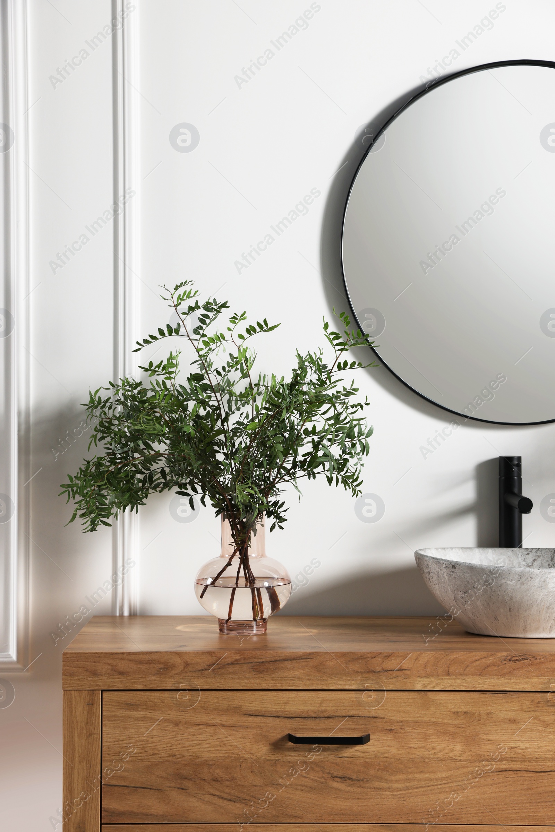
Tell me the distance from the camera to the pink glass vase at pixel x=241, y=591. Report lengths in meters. 1.41m
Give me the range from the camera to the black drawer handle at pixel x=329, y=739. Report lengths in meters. 1.28m
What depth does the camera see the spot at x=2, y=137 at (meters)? 1.66m
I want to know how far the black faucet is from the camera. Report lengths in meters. 1.56m
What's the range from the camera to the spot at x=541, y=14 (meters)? 1.72m
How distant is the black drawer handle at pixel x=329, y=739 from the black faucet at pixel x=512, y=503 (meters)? 0.60m
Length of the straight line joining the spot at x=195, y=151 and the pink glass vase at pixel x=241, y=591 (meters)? 0.93m
